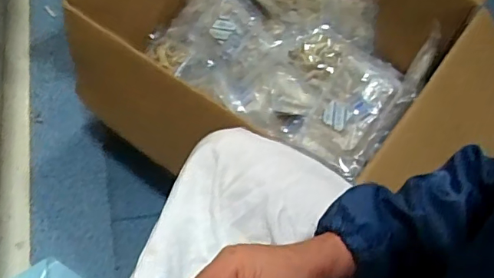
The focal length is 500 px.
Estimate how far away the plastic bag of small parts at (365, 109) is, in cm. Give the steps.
Opposite edges: (350, 54), (350, 181)
Actual size ≈ 21.8 cm
Size in pixels = 181 − 54 = 127 px
Depth = focal length × actual size ÷ size in pixels = 500 × 21.8 ÷ 127 = 85.8 cm
